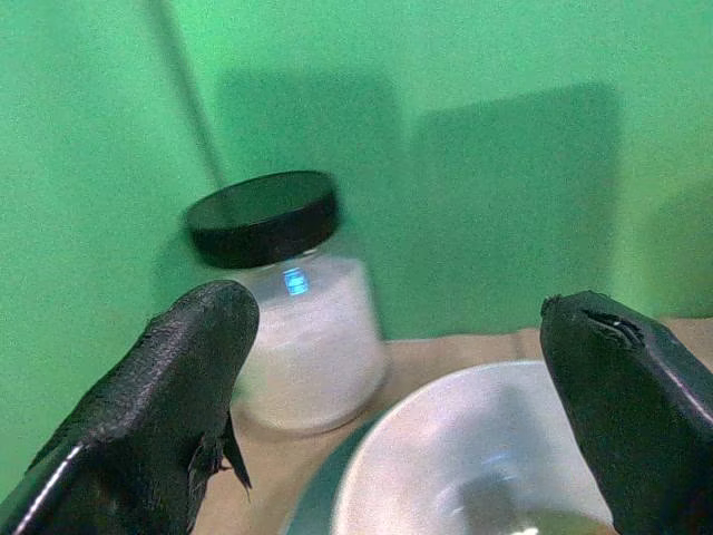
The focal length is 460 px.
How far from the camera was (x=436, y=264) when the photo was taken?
0.348 m

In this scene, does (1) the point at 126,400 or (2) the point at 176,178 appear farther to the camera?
(2) the point at 176,178

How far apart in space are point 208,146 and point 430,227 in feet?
0.585

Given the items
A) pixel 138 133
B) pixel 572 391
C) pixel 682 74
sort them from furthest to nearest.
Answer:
pixel 138 133, pixel 682 74, pixel 572 391

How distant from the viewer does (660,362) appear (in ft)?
0.213

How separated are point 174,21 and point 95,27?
0.049 metres

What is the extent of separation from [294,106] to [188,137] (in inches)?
3.46

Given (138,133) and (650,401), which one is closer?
(650,401)

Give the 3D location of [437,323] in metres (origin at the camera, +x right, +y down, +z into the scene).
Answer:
(0.063, 0.047, 0.374)

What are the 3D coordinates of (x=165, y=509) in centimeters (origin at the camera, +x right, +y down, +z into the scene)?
(-2.8, 3.5, 6.6)

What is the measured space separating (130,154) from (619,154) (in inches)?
12.42

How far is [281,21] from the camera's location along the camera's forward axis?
0.293 metres

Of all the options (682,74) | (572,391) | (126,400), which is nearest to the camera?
(126,400)

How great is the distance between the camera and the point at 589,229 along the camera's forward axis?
1.016 feet

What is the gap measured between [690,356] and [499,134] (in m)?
0.253

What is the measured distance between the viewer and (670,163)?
28.0cm

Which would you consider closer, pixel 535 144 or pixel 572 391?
pixel 572 391

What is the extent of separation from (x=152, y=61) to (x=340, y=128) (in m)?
0.141

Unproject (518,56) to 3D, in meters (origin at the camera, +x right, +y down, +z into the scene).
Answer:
(0.095, -0.126, 0.272)

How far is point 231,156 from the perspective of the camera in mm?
345

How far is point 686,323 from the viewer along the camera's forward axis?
0.323 metres

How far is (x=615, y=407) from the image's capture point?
73 mm

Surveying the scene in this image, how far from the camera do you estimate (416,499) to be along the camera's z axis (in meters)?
0.218
